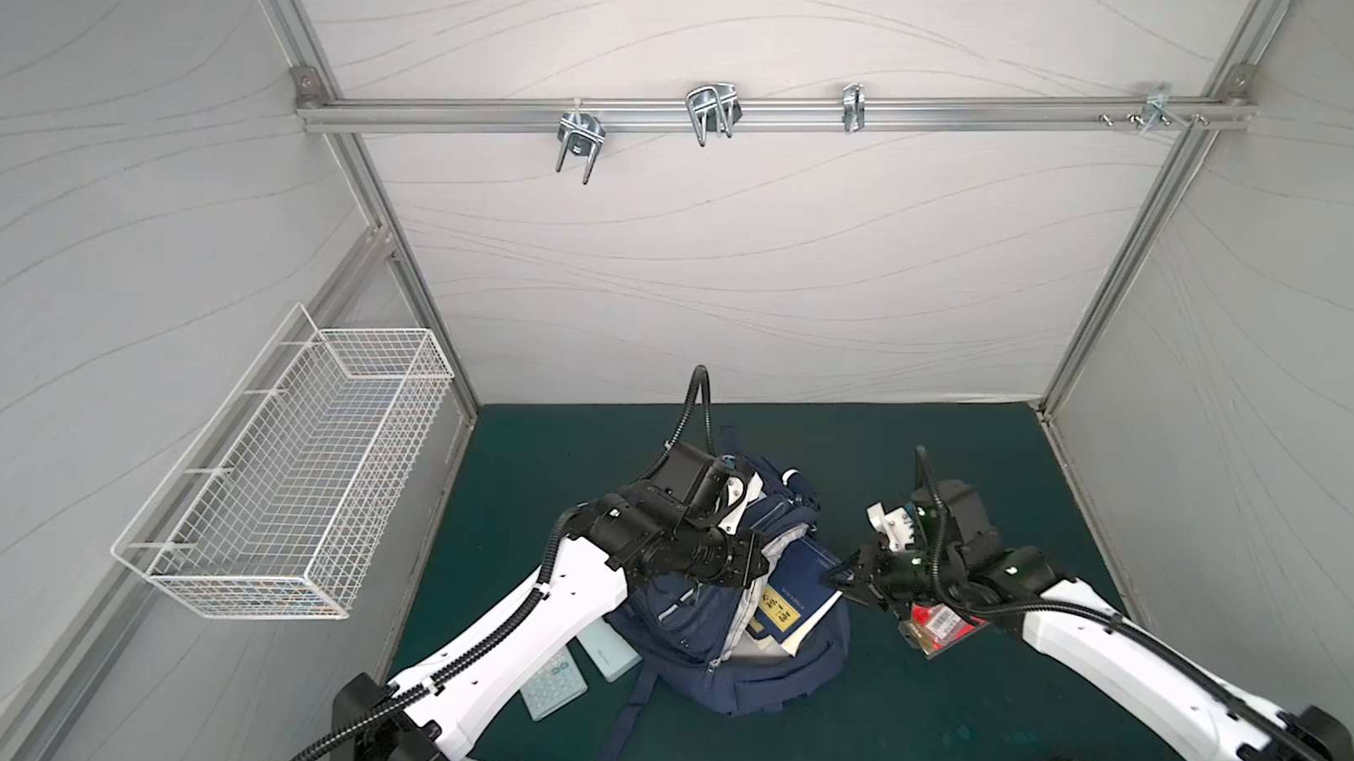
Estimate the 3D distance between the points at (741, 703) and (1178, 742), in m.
0.45
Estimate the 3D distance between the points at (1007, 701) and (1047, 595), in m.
0.41
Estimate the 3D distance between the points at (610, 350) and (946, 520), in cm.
76.7
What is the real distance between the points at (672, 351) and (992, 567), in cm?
75.0
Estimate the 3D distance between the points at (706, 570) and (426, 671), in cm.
28.9
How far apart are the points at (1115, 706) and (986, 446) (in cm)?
74.7
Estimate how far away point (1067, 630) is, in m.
0.53
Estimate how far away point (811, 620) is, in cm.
74.9
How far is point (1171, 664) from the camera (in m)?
0.48
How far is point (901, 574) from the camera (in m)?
0.69
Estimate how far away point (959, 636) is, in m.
0.91
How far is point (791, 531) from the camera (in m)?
0.77
